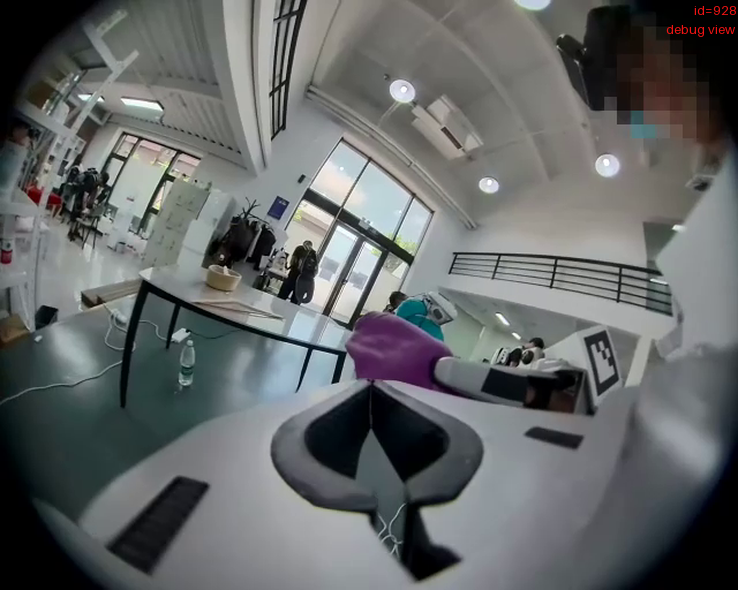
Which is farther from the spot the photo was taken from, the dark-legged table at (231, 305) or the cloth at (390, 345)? the dark-legged table
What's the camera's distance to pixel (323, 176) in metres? 3.76m or so.
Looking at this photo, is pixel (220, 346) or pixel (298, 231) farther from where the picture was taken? That's pixel (298, 231).
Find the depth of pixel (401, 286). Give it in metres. 5.13m from the camera.
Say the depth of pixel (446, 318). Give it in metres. Its depth is about 1.65m.
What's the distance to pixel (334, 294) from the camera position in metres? 4.41m, roughly.
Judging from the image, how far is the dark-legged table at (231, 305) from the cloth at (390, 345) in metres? It's about 0.82m.
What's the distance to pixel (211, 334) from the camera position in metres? Looks like 1.63m.
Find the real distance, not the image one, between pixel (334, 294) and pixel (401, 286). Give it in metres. Roughly 2.01m in a straight line.
